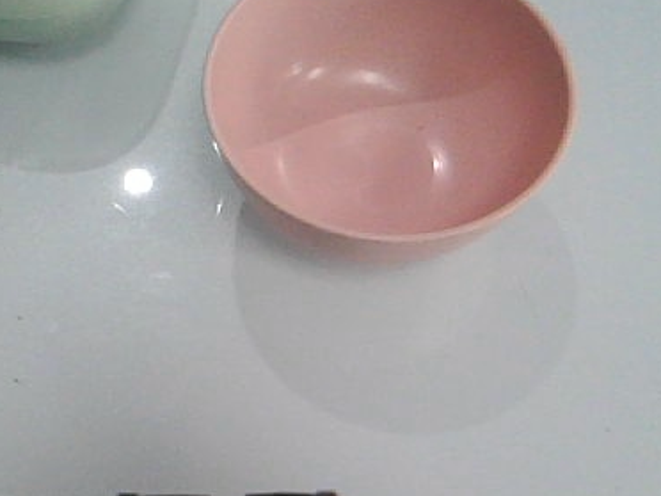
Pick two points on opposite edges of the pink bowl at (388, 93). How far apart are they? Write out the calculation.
Actual span ≈ 13.6 cm
Opposite edges: (208, 57), (565, 140)
Span in pixels = √((565 - 208)² + (140 - 57)²) = 367 px
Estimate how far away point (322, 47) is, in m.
0.38
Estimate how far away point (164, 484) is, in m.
0.32
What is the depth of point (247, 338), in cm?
34.5
